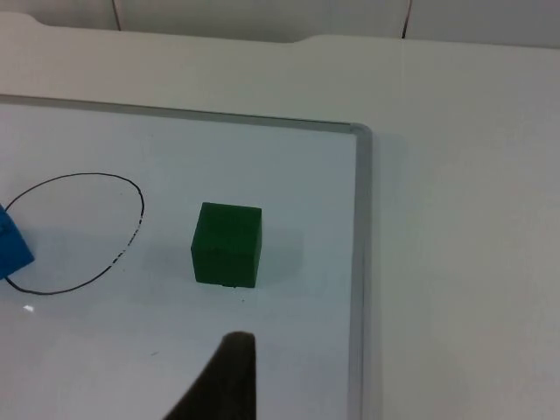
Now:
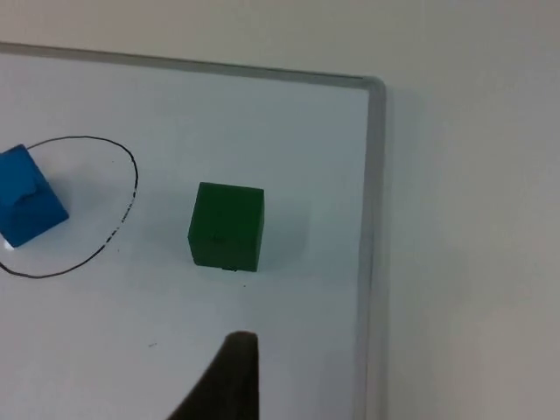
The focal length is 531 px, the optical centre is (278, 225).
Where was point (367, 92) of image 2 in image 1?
[354, 136]
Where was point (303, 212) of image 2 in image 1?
[298, 236]
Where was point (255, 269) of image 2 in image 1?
[253, 286]
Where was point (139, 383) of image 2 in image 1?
[141, 389]
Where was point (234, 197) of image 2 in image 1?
[235, 215]
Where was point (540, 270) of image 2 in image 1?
[521, 286]
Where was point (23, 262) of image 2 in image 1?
[33, 279]
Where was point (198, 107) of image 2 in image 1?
[200, 148]
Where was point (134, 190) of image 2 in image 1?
[140, 218]
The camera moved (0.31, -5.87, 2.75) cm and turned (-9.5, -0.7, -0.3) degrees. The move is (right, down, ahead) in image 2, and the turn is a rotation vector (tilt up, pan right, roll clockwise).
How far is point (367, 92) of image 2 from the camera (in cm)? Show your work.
Same point in image 1: (354, 136)
Lens distortion: small
With the camera's turn undone = (354, 136) rotated by (9.5, 0.7, 0.3) degrees = (365, 42)
Disparity in y = 42 − 92 = -50 px
Pixels from centre = 42 − 225 = -183 px
Depth = (focal length × move down − pixels from centre × move ahead) / disparity = (531 × (-5.87) − (-183) × 2.75) / (-50) = (-3116.97 − (-503.25)) / (-50) = -2613.72 / (-50) = 52.3 cm
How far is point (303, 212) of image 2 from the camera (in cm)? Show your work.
Same point in image 1: (298, 236)
Lens distortion: small
With the camera's turn undone = (298, 236) rotated by (9.5, 0.7, 0.3) degrees = (305, 148)
Disparity in y = 148 − 212 = -64 px
Pixels from centre = 148 − 225 = -77 px
Depth = (focal length × move down − pixels from centre × move ahead) / disparity = (531 × (-5.87) − (-77) × 2.75) / (-64) = (-3116.97 − (-211.75)) / (-64) = -2905.22 / (-64) = 45.4 cm
